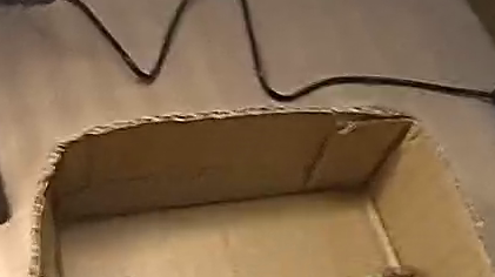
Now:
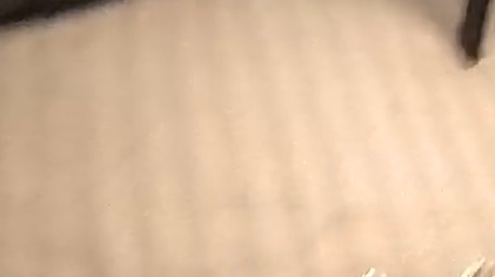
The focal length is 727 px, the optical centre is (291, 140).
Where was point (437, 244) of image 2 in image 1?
out of view
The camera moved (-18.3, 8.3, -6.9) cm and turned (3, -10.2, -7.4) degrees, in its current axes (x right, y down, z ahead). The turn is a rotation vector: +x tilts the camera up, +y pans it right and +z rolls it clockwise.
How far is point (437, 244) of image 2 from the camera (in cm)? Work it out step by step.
Match in image 1: out of view, so can't triangulate
Depth by eye ≈ 31.6 cm
